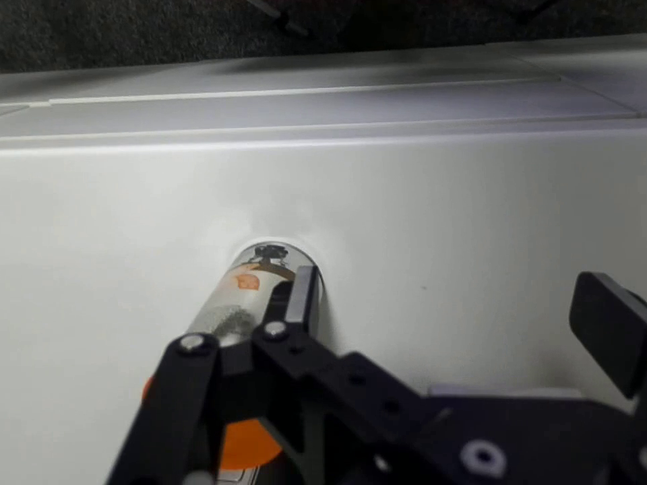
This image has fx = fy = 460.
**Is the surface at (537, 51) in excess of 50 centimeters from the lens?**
Yes.

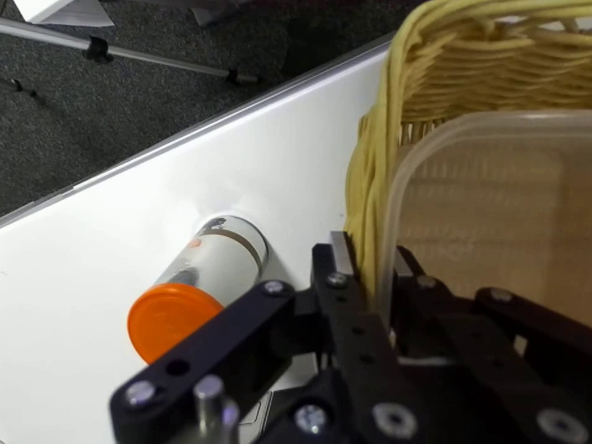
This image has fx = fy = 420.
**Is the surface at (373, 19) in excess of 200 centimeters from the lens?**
No.

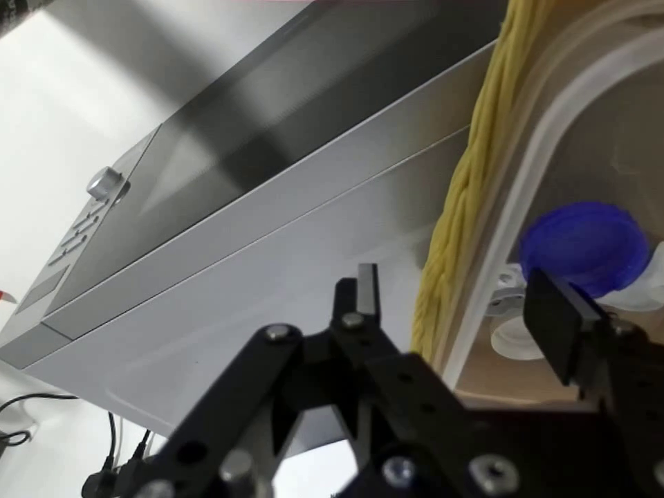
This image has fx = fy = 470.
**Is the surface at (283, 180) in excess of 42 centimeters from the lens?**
No.

